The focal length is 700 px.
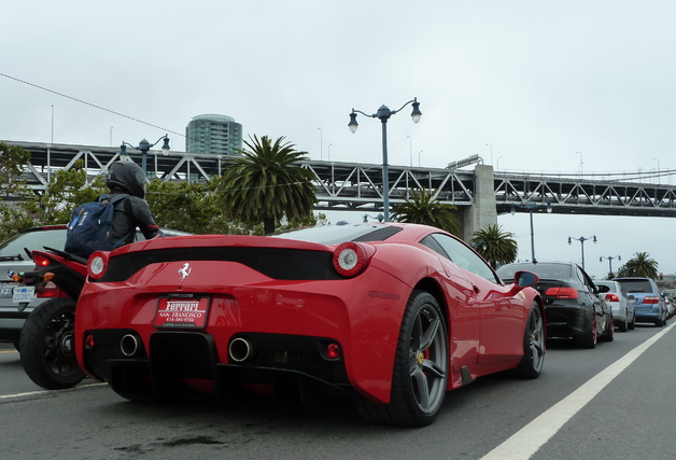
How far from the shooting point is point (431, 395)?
4.11m

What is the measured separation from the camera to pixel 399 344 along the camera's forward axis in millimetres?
3688

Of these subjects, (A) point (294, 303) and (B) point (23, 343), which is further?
(B) point (23, 343)

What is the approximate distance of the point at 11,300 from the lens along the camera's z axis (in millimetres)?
7115

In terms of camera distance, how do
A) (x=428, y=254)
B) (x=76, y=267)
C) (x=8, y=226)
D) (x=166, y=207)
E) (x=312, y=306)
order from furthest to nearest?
(x=166, y=207) → (x=8, y=226) → (x=76, y=267) → (x=428, y=254) → (x=312, y=306)

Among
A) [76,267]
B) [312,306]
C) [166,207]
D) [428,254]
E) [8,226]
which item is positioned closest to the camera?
[312,306]

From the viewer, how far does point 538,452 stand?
3376 mm

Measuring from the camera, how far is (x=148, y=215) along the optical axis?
5.51 meters

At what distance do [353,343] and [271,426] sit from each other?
87 centimetres

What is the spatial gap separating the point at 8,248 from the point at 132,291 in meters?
4.56

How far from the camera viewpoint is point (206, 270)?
3.73 metres

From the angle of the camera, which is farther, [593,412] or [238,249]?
[593,412]

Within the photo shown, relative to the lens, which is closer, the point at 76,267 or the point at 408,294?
the point at 408,294

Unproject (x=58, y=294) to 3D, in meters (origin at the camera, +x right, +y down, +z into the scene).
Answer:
(-2.25, 0.52, 5.64)

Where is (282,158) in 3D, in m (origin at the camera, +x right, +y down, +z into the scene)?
(-2.89, -3.71, 36.47)

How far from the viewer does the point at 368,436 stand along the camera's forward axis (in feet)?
12.0

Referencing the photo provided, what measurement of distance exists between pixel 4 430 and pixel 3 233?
25.1 meters

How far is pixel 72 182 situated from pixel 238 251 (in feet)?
94.1

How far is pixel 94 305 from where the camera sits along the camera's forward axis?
4.03m

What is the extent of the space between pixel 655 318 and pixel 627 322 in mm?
5712

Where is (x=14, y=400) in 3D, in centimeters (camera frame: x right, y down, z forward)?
(-229, 120, 494)

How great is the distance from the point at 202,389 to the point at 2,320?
4.00m

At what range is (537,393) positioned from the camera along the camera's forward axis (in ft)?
17.9
